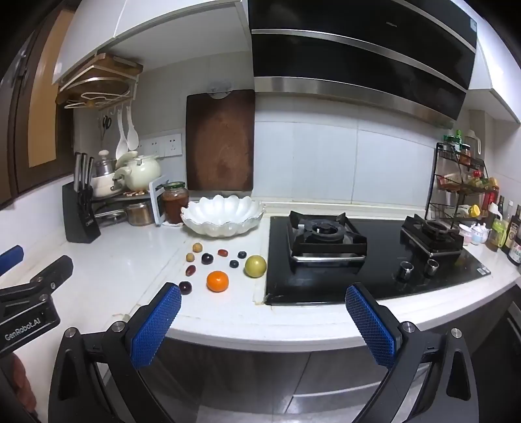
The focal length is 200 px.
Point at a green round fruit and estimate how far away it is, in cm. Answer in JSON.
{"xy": [256, 265], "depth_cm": 41.8}
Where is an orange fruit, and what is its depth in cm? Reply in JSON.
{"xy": [218, 281], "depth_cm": 37.8}
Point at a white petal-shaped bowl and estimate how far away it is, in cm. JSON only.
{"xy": [219, 216], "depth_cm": 73.8}
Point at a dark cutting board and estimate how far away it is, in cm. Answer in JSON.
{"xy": [219, 125], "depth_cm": 66.3}
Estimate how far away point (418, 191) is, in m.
0.733
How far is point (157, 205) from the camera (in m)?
0.642
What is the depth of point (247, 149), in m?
0.693
